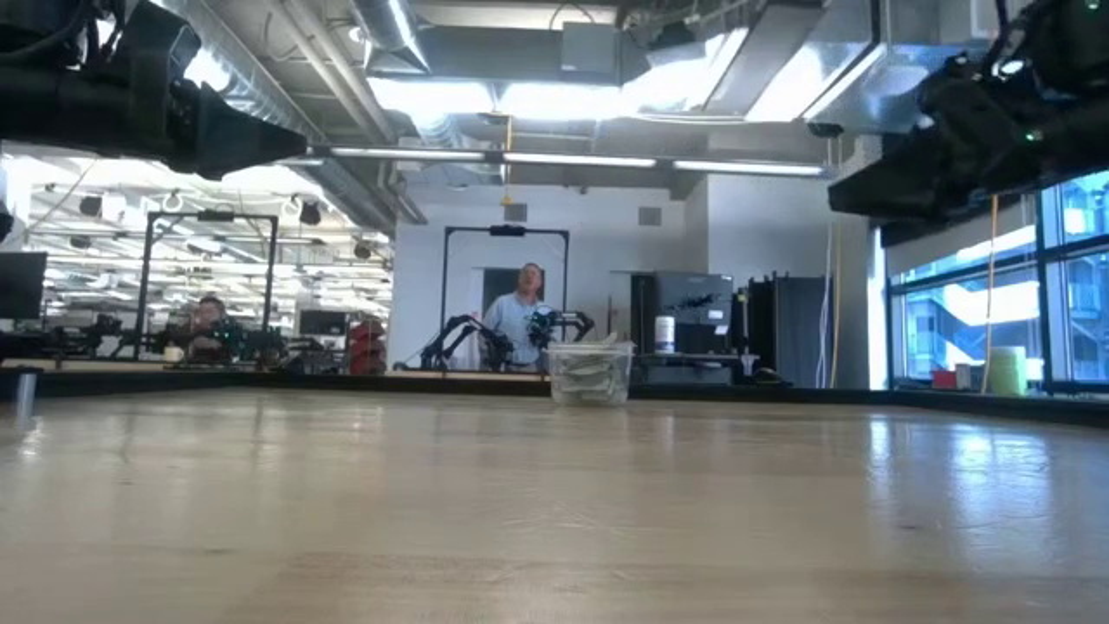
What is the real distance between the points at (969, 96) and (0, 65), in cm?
64.9
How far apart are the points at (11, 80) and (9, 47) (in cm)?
4.2
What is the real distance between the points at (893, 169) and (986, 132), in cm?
8.1
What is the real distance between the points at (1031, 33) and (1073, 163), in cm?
10.7
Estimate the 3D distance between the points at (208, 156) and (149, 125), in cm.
6.6
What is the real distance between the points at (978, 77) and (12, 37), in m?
0.689
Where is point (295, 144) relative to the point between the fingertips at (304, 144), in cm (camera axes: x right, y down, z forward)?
-0.2, 0.4, -1.2
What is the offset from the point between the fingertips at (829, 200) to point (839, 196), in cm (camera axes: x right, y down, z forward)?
-0.2, 0.1, -2.2
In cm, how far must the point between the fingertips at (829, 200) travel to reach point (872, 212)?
3.8
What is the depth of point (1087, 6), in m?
0.399
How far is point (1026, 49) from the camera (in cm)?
43.5
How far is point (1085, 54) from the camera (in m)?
0.398
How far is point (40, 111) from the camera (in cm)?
38.8
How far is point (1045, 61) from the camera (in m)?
0.418
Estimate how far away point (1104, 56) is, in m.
0.392
